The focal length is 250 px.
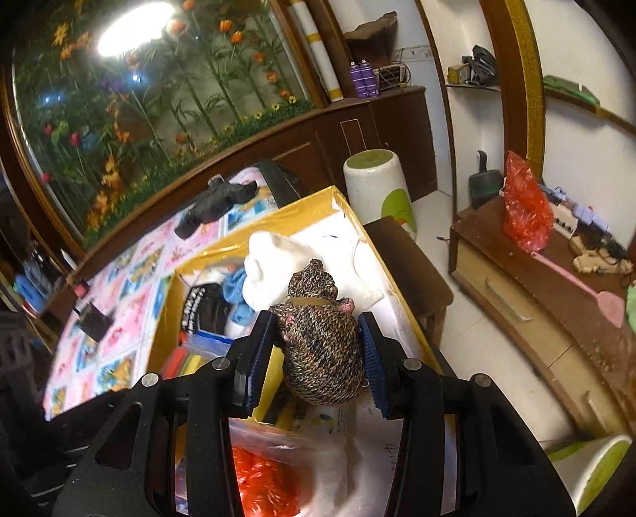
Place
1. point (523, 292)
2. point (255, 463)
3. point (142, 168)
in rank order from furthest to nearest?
point (142, 168), point (523, 292), point (255, 463)

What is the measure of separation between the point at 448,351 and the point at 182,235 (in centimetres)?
94.4

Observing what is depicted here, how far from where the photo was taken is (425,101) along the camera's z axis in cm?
109.4

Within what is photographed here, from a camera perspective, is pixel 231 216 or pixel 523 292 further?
pixel 523 292

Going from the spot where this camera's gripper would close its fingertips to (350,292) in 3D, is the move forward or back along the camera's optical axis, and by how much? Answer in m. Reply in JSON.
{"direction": "forward", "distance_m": 0.062}

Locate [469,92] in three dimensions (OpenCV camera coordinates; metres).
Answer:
(0.663, -0.717, 0.706)

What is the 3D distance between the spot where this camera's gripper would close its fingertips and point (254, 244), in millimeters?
98

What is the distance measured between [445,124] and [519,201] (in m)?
0.798

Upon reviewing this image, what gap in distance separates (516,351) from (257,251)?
0.978 metres

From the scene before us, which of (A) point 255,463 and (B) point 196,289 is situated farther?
(B) point 196,289

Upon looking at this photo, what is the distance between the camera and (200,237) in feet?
1.401

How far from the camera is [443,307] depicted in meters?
0.468

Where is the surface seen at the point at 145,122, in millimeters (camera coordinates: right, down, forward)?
(-906, -738, 925)

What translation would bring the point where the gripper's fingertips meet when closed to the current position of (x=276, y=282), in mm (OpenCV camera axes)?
(-30, -20, 53)

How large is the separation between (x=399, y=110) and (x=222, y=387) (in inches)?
55.93

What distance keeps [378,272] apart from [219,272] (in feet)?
0.515

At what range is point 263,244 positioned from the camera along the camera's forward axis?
19.5cm

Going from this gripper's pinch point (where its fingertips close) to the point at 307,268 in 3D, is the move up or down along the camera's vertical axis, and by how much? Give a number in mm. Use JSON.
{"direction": "up", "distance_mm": 32}

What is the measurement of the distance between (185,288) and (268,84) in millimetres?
1263

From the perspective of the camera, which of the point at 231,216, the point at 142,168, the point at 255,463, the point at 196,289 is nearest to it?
the point at 255,463

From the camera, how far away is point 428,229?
1282 millimetres

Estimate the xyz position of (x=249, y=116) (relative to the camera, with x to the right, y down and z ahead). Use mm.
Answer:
(-354, -784, 1141)

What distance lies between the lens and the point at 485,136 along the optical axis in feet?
2.715

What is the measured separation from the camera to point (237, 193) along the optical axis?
0.442m

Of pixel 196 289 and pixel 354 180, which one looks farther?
pixel 354 180

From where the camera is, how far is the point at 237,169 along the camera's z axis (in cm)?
117.6

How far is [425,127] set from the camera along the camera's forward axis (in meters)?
1.196
